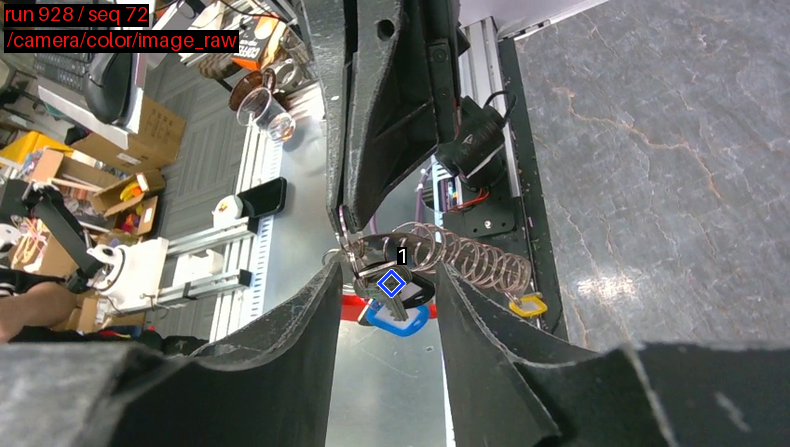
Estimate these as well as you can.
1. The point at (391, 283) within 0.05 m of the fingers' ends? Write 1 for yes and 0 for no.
1
